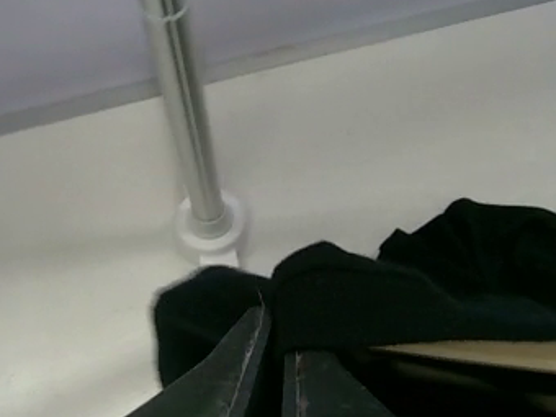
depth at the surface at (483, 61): 63.4 centimetres
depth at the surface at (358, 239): 53.4 centimetres
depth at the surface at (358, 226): 54.0 centimetres
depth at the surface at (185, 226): 50.7 centimetres
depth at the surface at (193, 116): 37.5 centimetres
